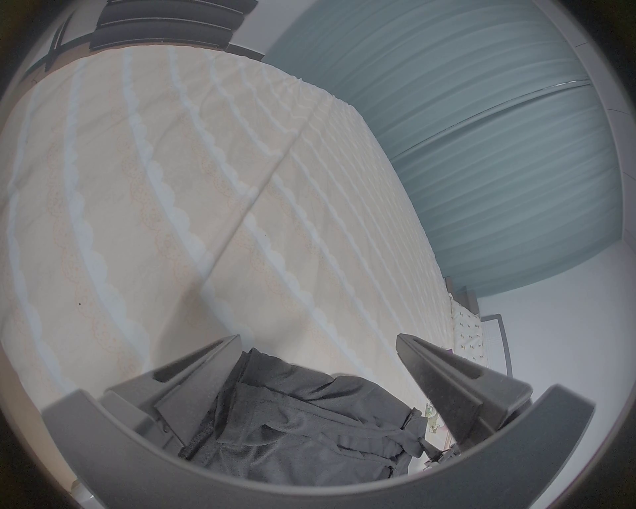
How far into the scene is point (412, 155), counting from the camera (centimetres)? Around 112.8 centimetres.
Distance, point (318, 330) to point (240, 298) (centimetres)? Around 10.4 centimetres.
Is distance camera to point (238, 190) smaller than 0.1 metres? No.
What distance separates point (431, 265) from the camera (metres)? Around 0.919 metres.
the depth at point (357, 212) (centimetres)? Around 36.4 centimetres.
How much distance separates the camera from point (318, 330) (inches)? Around 7.8 inches.
